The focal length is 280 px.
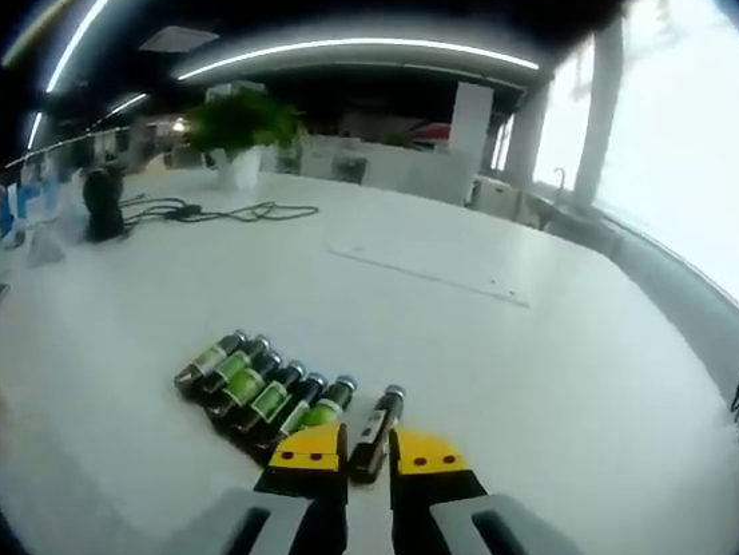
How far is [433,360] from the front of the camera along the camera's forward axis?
0.22 meters

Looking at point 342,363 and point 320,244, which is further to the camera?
point 320,244

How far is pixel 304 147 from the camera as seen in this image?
3937mm

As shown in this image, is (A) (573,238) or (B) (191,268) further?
(A) (573,238)

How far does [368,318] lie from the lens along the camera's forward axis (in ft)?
0.87

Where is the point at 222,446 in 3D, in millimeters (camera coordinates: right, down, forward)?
(-88, 99, 128)

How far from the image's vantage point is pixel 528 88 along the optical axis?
327.9cm

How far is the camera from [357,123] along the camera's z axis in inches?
177.87

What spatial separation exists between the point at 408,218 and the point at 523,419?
501 millimetres

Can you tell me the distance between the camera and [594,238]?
112.2 centimetres

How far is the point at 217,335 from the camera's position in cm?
21.4

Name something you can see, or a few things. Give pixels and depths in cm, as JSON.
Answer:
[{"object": "lone bottle", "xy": [377, 431], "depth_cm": 14.1}]

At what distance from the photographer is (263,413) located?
14.0cm

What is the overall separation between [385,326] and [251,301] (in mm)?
135

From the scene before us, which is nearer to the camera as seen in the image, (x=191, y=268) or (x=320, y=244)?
(x=191, y=268)

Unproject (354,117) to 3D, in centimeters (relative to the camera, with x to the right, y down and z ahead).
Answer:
(-27.4, -288.2, 447.3)

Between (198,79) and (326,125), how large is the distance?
2.96 m

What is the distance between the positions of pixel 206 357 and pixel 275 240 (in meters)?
0.27
